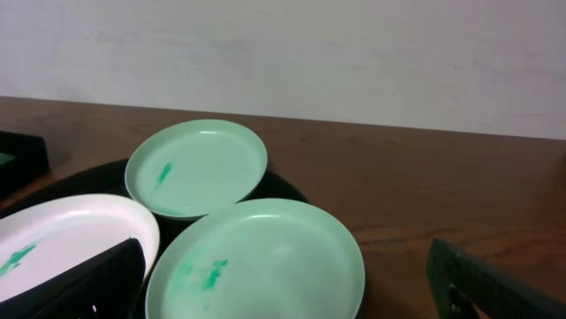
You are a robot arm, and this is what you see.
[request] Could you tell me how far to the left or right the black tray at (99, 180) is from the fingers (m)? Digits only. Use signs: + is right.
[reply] -0.243
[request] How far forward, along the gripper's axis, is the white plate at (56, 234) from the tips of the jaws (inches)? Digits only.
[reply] 6.6
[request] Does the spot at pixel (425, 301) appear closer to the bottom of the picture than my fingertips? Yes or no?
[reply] yes
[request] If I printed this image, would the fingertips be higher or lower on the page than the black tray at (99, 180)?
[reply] lower
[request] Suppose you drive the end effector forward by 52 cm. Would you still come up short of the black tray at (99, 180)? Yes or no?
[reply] no
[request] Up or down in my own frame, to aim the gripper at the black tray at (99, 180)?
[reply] down
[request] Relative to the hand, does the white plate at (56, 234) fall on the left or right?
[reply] left
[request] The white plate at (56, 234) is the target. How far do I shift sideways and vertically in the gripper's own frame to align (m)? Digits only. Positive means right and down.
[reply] (-0.240, 0.128)
